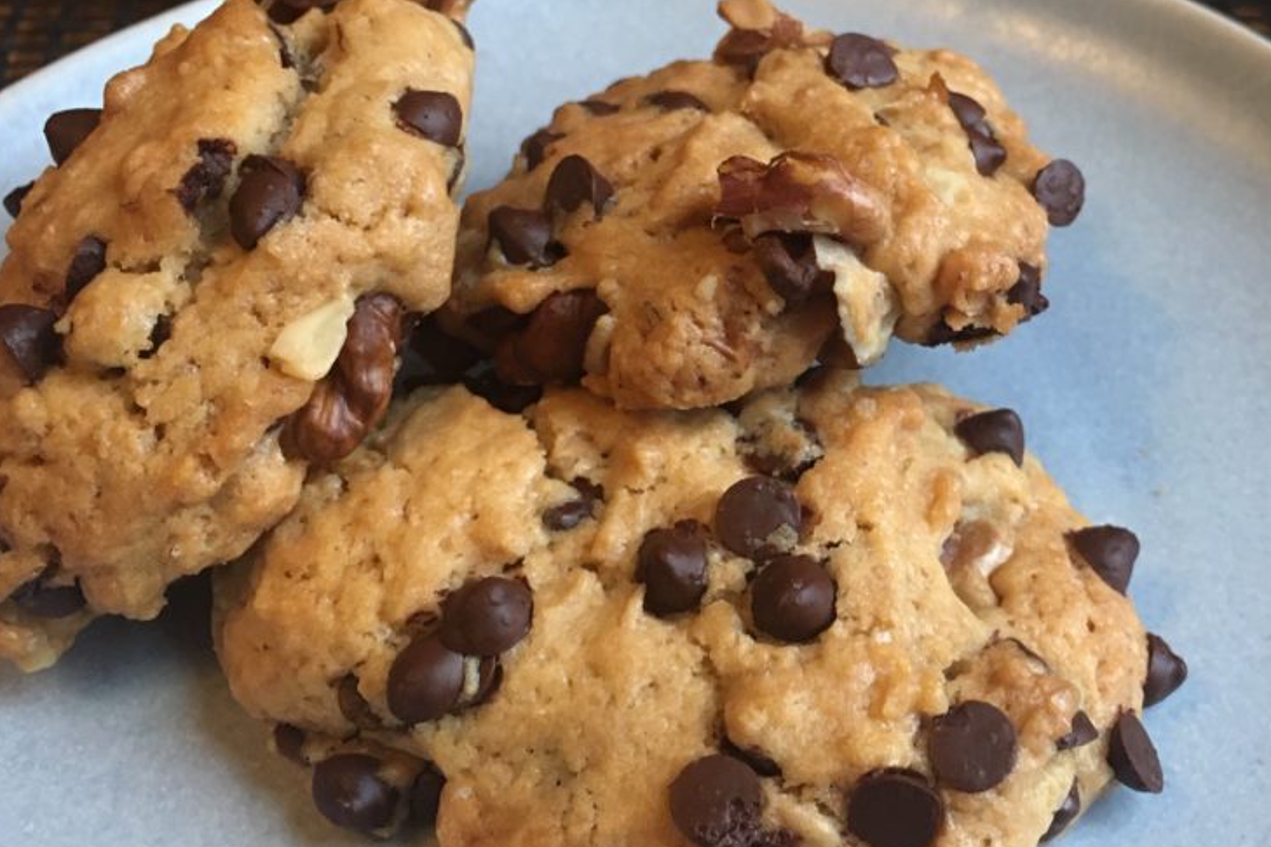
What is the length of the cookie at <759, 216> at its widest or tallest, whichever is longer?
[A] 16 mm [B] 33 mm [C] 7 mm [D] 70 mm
[D] 70 mm
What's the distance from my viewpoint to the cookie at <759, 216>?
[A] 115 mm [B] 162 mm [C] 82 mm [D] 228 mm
[D] 228 mm
